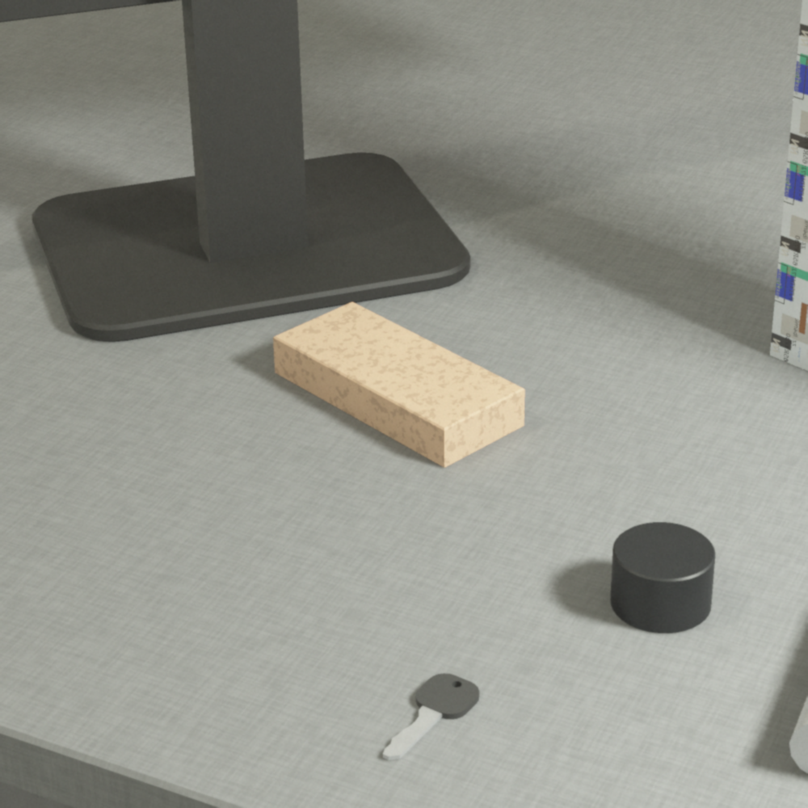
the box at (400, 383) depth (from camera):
0.95 meters
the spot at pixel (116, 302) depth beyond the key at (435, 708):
0.27 meters
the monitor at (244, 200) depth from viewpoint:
1.07 meters
